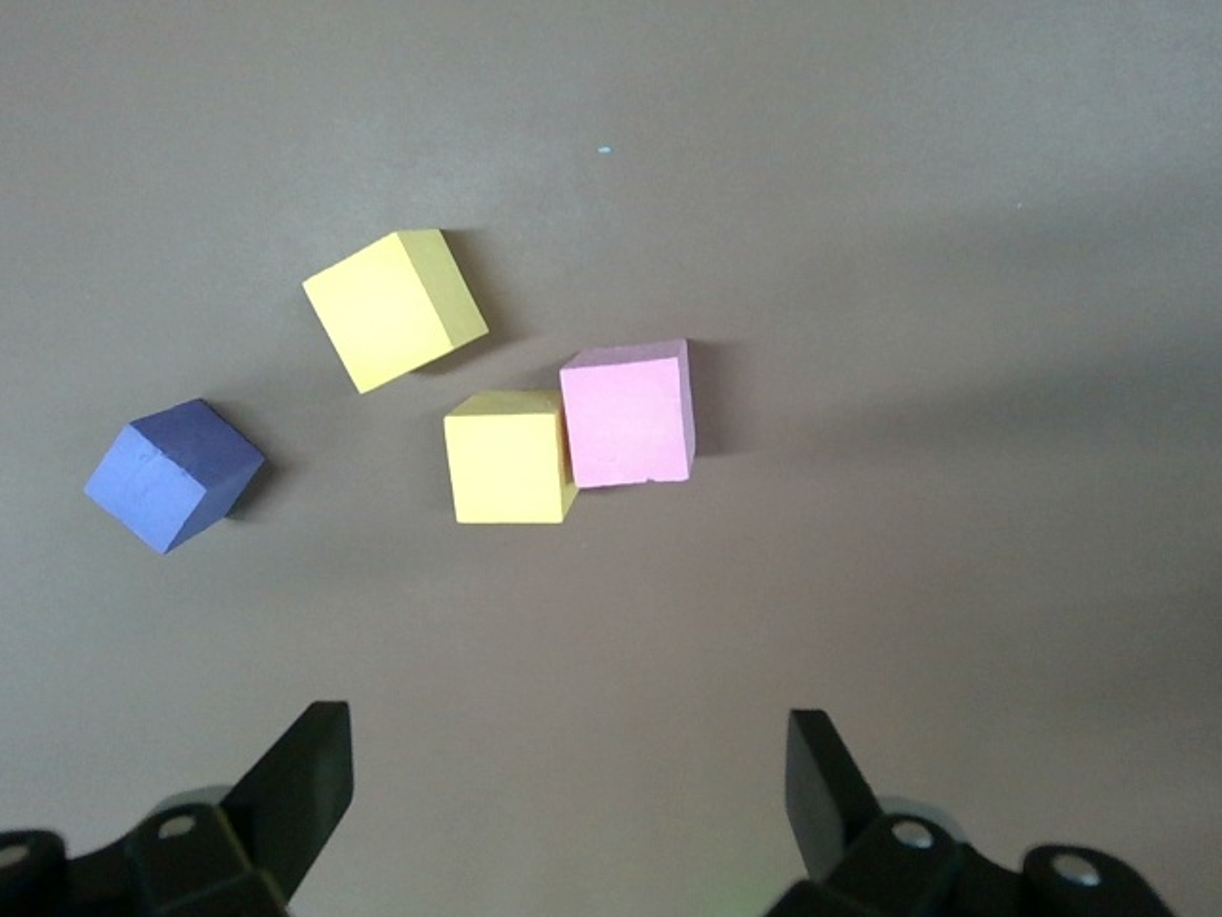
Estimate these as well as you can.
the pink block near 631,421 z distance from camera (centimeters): 37.4
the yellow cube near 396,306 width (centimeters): 7.7
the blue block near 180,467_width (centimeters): 7.7
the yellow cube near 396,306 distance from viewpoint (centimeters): 37.2
